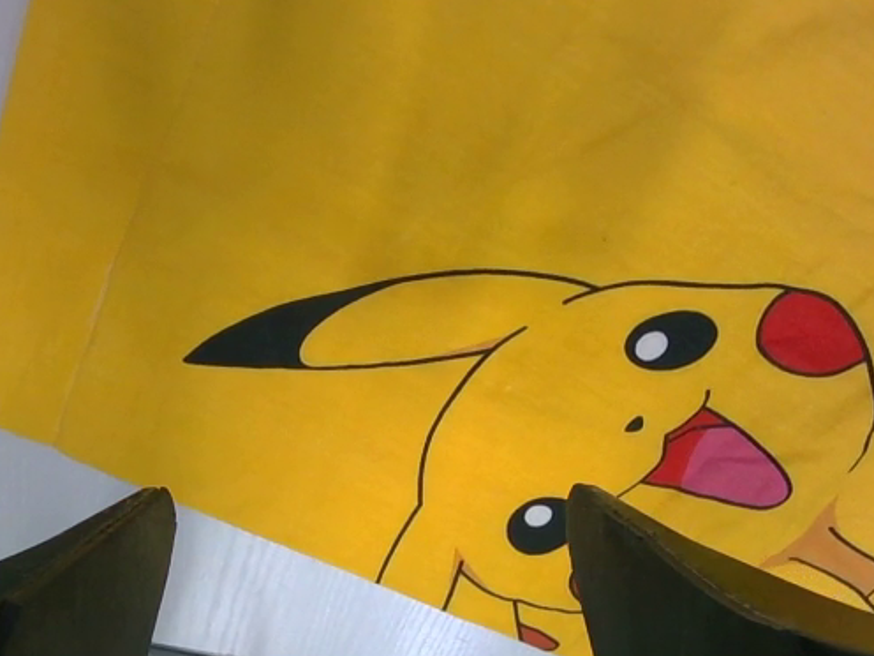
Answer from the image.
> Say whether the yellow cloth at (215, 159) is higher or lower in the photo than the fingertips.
Higher.
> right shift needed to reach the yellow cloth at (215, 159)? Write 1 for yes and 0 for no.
0
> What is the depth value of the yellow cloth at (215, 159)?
19.7 cm.
